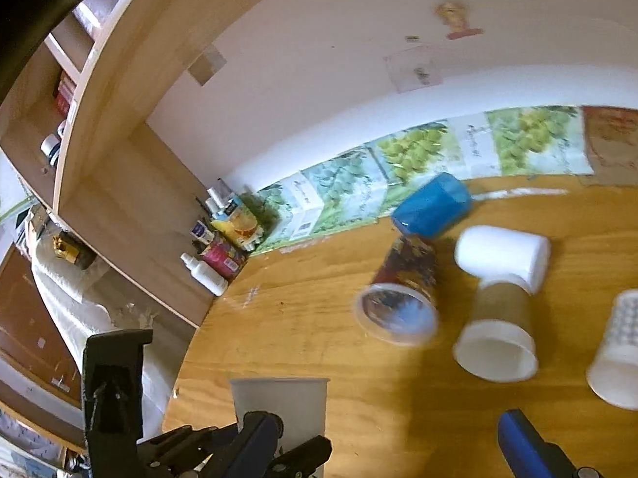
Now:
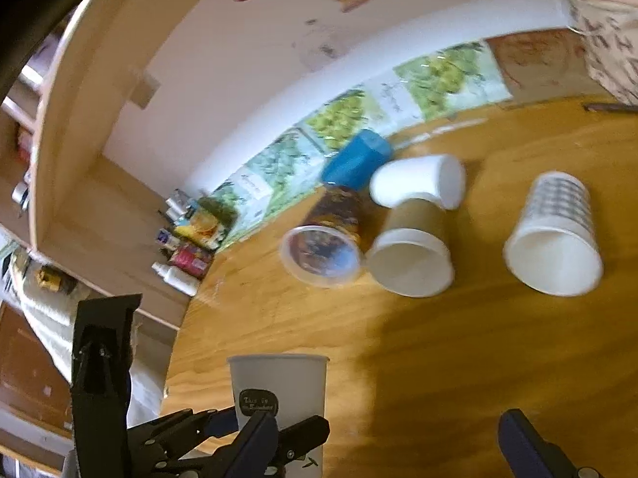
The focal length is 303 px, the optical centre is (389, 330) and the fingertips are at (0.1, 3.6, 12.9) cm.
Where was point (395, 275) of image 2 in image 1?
[480, 359]
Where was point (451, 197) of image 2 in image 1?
[537, 282]
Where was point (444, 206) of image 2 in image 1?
[530, 292]
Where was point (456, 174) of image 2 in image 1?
[544, 258]
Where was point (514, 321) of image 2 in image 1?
[576, 423]
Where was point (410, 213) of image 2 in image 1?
[507, 301]
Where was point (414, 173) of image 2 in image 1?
[508, 253]
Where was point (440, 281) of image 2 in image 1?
[520, 373]
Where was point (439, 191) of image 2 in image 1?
[531, 278]
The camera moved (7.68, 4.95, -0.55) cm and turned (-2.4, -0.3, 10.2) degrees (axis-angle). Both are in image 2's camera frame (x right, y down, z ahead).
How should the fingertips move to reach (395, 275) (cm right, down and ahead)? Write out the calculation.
Match in image 1: (480, 359)
Lens distortion: small
With the camera's turn undone = (480, 359) rotated by (2.4, 0.3, -10.2) degrees = (484, 330)
Shift in x = 484 − 395 = 89 px
Pixels from centre = 484 − 389 = 95 px
Depth = (focal length × move right − pixels from centre × move ahead) / shift = (303 × 7.68 − 95 × (-0.55)) / 89 = (2327.04 − (-52.25)) / 89 = 2379.29 / 89 = 26.7 cm
Right of the camera ≈ 0.5 cm
Down from the camera ≈ -5.0 cm
Offset = (right, down, depth) − fingertips = (0.5, -5.0, 26.7) − (0.1, 3.6, 12.9) = (0.4, -8.6, 13.8) cm
Is that point where the fingertips would close? no
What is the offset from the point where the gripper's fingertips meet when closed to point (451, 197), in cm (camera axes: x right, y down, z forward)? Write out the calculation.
Match in image 1: (537, 282)
Lens distortion: too large to triangulate
Estimated depth ≈ 28.8 cm
Right of the camera ≈ 6.5 cm
Down from the camera ≈ -13.9 cm
Offset = (right, down, depth) − fingertips = (6.5, -13.9, 28.8) − (0.1, 3.6, 12.9) = (6.4, -17.5, 15.9) cm
Is that point where the fingertips would close? no
